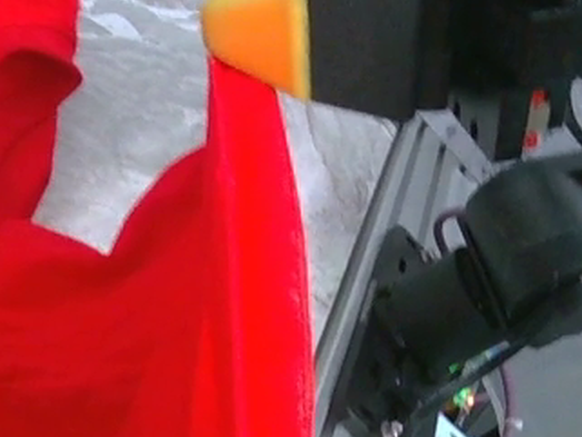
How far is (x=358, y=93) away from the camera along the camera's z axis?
0.730 ft

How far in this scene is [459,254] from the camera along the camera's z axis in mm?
411

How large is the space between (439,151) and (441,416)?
322 millimetres

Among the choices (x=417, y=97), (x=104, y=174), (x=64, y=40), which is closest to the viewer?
(x=417, y=97)

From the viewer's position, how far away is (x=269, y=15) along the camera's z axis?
211 millimetres

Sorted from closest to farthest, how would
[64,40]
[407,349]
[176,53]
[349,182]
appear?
[64,40], [407,349], [176,53], [349,182]

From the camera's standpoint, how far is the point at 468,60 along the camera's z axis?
0.736ft

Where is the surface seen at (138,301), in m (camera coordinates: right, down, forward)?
(-0.046, 0.025, 0.211)

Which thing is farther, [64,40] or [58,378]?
[64,40]

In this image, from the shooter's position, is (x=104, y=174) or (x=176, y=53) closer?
(x=104, y=174)

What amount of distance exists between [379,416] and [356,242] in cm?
14.0

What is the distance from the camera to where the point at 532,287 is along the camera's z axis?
0.35m

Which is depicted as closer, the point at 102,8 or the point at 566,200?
the point at 566,200

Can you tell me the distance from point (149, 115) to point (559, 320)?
0.24 metres

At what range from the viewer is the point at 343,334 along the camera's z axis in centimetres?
41.2

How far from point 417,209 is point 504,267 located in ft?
0.73

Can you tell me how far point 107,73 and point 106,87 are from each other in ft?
0.04

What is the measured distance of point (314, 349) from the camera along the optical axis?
387 millimetres

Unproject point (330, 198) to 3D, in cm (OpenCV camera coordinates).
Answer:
(2.6, -1.3, 49.3)

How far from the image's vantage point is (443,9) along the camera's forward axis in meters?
0.22

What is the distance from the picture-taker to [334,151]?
538 millimetres

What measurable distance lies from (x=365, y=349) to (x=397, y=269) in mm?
98

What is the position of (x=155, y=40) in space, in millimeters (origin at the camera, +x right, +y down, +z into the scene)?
(-84, -108, 446)
